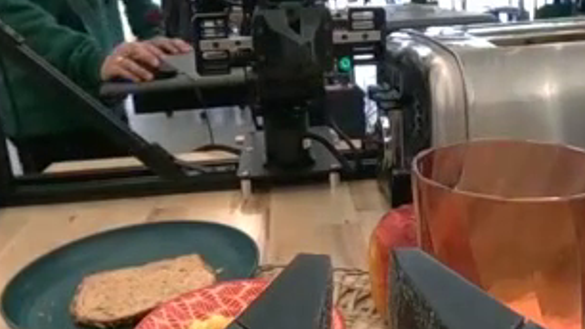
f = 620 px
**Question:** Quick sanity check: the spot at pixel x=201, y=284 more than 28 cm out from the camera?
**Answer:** yes

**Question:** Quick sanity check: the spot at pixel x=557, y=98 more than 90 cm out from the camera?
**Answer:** no

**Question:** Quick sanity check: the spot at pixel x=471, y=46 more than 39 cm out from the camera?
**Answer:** yes

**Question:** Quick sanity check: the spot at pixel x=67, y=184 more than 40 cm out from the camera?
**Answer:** yes

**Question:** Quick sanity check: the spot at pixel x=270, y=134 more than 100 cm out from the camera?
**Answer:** no

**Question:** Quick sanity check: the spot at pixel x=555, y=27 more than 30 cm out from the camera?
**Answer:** yes

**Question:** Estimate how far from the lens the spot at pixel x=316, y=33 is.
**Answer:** approximately 54.8 cm

